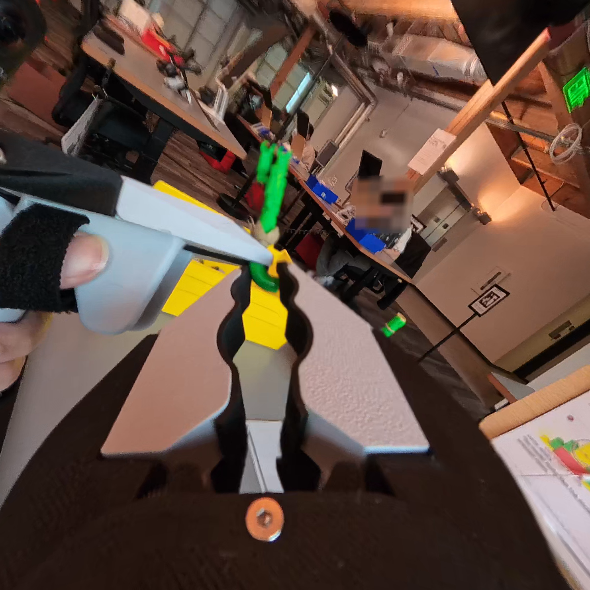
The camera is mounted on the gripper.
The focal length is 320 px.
Which of the spot at (156, 137) or the spot at (334, 390) is the shorter distance from the camera?
spot at (334, 390)

I'd like the distance from the camera to the spot at (82, 120). Measure in inches. Digits only.
43.6

Give me the depth of the spot at (579, 143). Measure in inches. Digits only.
152.8

Give the depth of the spot at (272, 160) relative to the camera. Measure in inches. Digits only.
5.8

In this picture, how far from the camera is the spot at (31, 178) (inches)? Digits only.
3.9

Is the spot at (16, 457) more distant from the camera than 4.7 inches? True or false?
true

